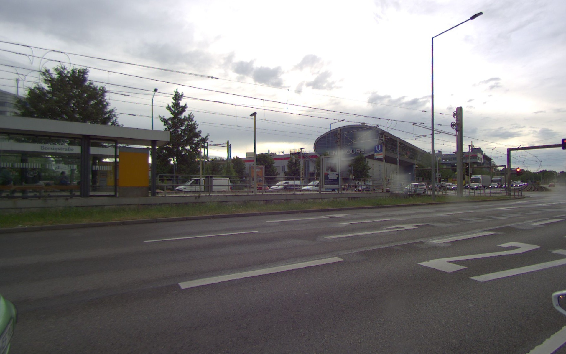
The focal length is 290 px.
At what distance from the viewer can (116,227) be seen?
8418 millimetres

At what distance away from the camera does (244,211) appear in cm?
1165

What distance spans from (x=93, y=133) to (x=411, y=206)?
596 inches

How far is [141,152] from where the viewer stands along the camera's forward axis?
1207 centimetres

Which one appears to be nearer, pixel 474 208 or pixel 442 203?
pixel 474 208

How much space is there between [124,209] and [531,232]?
13.4 meters

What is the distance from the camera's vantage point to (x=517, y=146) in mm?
32791

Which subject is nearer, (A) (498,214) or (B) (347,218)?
(B) (347,218)

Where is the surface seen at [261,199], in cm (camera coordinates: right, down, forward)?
(-124, 100, 1484)

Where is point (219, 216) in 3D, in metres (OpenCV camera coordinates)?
(-2.42, 1.34, 10.69)

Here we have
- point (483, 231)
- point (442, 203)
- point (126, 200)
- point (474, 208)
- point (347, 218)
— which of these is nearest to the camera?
point (483, 231)

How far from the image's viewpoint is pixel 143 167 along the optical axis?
1212 cm

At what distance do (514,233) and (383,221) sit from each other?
11.7 feet

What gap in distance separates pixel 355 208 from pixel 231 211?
5955mm

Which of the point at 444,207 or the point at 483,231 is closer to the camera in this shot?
the point at 483,231

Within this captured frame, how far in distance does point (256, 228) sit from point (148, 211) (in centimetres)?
454

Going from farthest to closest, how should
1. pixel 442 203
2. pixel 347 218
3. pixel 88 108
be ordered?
pixel 88 108, pixel 442 203, pixel 347 218

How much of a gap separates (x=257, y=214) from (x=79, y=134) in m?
7.58

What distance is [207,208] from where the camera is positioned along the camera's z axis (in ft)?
38.0

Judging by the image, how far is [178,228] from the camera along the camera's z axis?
830 centimetres

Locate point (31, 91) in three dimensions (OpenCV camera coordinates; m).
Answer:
(-22.84, -7.55, 26.07)

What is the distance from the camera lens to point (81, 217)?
911 cm

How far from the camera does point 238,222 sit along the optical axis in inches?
369
